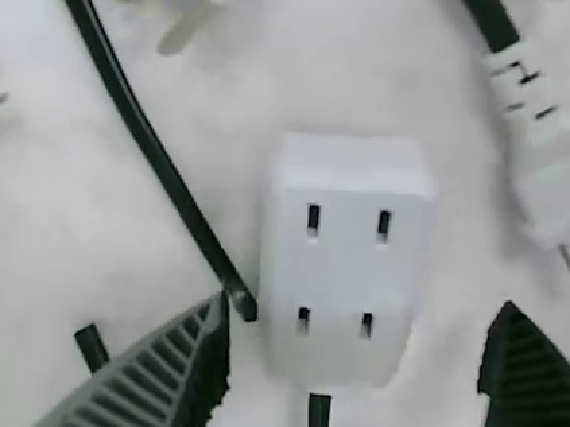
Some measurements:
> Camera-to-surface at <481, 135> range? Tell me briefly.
122 mm.
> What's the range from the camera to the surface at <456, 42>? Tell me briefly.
Depth: 114 mm.
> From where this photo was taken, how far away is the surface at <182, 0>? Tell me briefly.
Roughly 111 mm.
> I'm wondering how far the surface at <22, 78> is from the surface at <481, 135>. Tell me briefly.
It's about 91 mm.
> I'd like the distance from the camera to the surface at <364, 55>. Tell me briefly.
116 mm or so.
